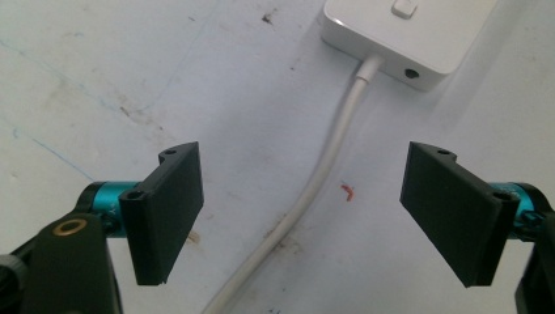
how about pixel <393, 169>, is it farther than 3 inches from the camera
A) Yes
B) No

A

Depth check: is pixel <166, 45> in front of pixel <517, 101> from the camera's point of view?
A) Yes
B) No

B

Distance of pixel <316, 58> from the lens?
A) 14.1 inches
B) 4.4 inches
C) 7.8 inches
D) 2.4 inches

C

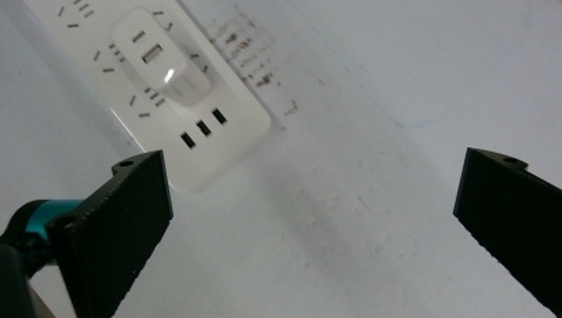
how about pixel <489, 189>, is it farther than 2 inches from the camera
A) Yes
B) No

A

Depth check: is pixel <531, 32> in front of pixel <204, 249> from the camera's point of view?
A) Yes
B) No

B

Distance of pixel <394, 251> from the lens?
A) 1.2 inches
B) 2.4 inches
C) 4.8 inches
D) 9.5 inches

D

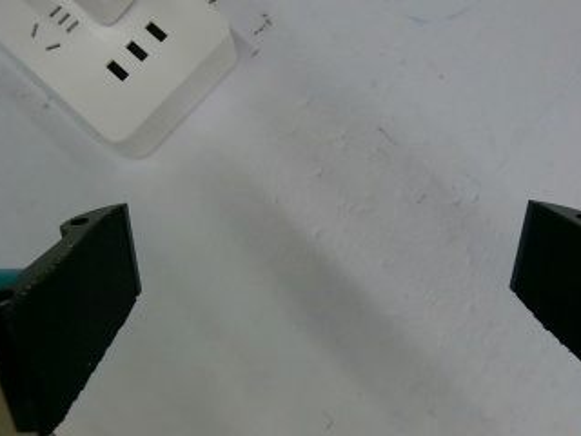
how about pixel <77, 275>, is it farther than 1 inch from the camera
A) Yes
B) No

A

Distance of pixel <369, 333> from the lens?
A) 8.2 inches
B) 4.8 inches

A

